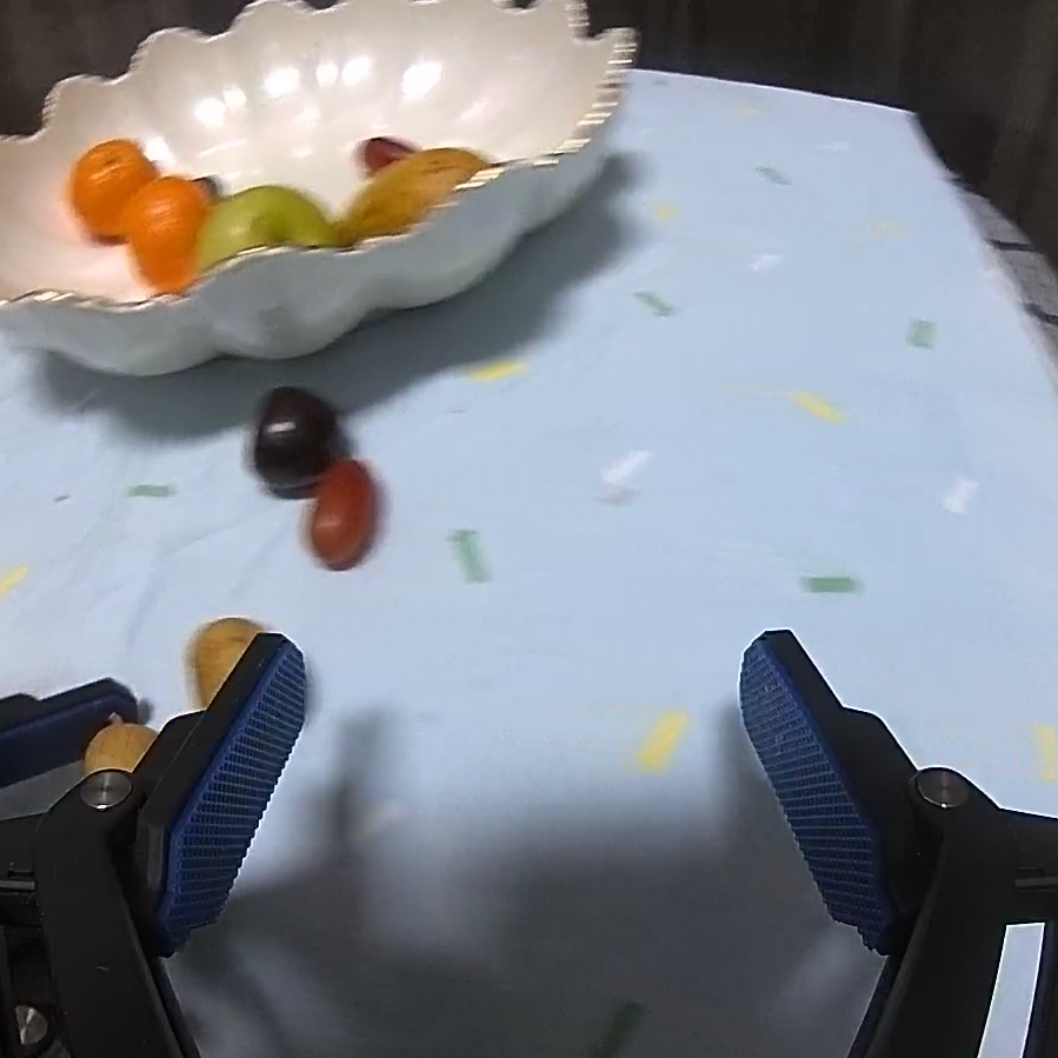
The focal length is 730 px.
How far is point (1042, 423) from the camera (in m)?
0.182
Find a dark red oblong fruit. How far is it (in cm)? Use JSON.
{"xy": [344, 520], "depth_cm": 17.4}
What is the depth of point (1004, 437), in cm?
18.3
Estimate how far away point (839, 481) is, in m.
0.181
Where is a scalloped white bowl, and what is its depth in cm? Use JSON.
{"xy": [265, 100], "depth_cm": 33.3}
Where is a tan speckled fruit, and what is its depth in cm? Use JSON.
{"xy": [219, 643], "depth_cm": 13.9}
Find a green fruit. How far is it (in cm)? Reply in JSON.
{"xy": [259, 218], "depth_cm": 20.1}
